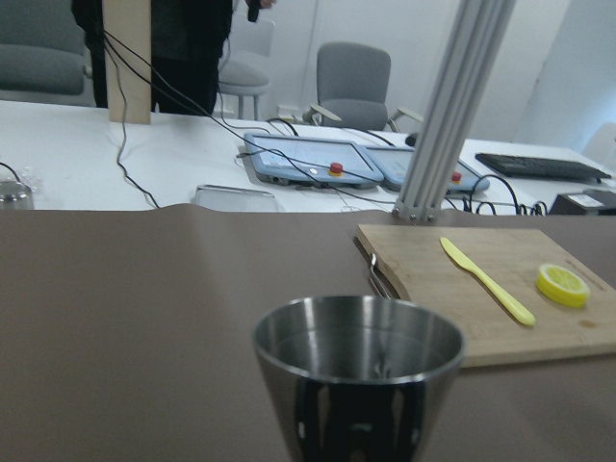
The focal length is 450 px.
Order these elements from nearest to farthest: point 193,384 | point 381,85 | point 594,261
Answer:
point 193,384
point 594,261
point 381,85

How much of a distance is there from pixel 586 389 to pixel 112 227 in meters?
0.542

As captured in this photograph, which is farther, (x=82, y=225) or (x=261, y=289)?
(x=82, y=225)

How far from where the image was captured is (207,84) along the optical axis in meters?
1.393

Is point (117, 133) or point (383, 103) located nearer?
point (117, 133)

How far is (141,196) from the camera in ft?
2.641

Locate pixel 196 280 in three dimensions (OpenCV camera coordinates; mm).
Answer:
(-118, 50, 472)

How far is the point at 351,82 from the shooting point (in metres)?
2.159

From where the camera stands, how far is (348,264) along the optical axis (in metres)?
0.557

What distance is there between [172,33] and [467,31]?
96.4 centimetres

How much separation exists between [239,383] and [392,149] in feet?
3.119

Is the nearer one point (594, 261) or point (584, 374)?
point (584, 374)

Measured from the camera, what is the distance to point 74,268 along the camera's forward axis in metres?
0.451

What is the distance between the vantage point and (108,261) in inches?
18.49

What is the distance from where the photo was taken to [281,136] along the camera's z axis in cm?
111.4

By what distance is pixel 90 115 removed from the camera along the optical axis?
42.24 inches

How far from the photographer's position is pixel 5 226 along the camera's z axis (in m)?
0.485

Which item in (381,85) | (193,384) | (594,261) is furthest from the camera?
(381,85)

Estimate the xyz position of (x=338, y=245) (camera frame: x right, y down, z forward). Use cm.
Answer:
(3.9, 1.6, 58.7)

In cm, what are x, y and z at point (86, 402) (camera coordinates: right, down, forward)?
(-16.4, 12.5, 32.9)

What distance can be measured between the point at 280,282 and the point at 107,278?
6.99 inches

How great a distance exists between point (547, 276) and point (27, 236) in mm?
603

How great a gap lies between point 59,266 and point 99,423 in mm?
195
